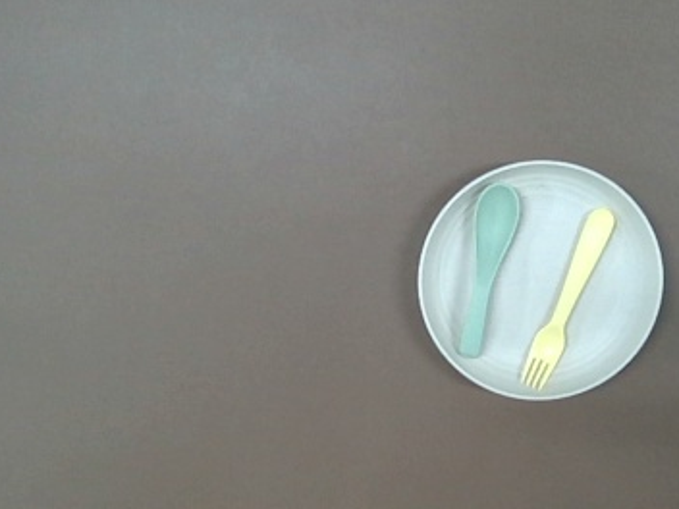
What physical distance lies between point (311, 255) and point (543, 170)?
0.686ft

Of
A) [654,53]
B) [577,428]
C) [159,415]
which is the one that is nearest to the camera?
[654,53]

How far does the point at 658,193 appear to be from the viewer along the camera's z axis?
1.968 ft

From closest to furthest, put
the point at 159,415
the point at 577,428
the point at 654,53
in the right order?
1. the point at 654,53
2. the point at 577,428
3. the point at 159,415

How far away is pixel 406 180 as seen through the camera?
24.99 inches

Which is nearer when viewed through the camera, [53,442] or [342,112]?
[342,112]

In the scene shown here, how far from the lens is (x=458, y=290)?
2.076ft

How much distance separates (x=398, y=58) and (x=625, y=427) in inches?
14.58

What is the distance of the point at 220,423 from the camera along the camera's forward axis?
0.69 meters

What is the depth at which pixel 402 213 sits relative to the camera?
0.64 meters

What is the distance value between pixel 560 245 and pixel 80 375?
17.60 inches

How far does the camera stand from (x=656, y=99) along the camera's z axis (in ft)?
1.94

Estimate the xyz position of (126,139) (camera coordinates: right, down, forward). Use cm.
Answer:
(-18.2, -9.8, 67.1)

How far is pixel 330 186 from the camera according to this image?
2.119 ft

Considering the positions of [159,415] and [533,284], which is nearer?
[533,284]

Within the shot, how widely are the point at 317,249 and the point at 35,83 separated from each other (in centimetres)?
28.1

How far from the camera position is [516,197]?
609 millimetres

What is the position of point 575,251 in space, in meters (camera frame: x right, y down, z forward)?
(0.197, -0.003, 0.609)

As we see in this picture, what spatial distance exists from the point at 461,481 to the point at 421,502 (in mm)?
42

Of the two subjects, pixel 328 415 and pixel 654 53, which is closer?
pixel 654 53

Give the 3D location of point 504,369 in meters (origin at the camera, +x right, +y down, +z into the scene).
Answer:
(0.143, 0.100, 0.634)

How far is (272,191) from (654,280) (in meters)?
0.33

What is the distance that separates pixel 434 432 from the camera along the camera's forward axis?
2.146 ft
